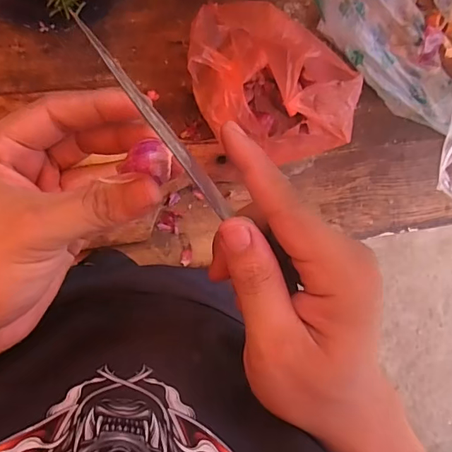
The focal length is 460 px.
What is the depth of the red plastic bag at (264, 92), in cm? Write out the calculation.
Edges: (191, 82), (362, 82)
Actual span: about 16.7 cm
Span in pixels = 362 - 191 = 171 px
Depth = focal length * actual span / span in pixels = 460 * 16.7 / 171 = 44.9 cm
